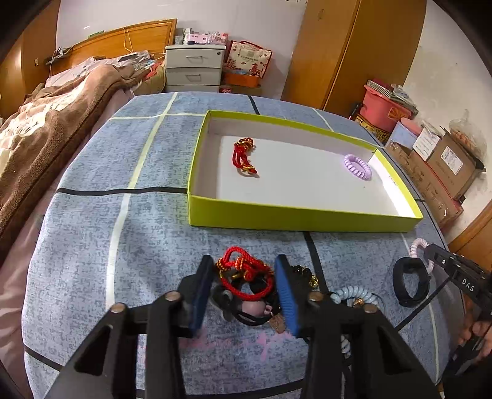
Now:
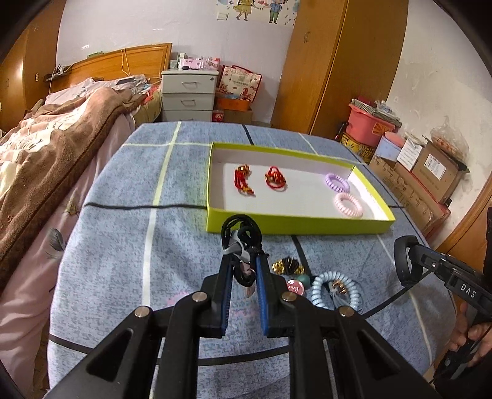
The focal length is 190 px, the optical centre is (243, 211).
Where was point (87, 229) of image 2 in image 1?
[53, 222]
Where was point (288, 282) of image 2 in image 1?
hidden
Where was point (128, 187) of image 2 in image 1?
[104, 167]
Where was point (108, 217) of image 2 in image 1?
[76, 206]
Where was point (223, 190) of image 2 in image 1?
[218, 169]
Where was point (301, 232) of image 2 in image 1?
[316, 228]
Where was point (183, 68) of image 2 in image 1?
[188, 43]
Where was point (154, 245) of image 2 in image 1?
[121, 244]
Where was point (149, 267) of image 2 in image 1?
[113, 273]
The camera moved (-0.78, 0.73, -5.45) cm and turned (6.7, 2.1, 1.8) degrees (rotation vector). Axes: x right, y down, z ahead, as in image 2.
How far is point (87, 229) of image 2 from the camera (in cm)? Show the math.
Same point in image 1: (53, 222)
Lens distortion: too large to triangulate
Depth by eye ≈ 15.3 cm
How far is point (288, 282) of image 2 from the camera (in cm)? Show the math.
Same point in image 1: hidden, so can't triangulate
Depth by eye ≈ 15.9 cm
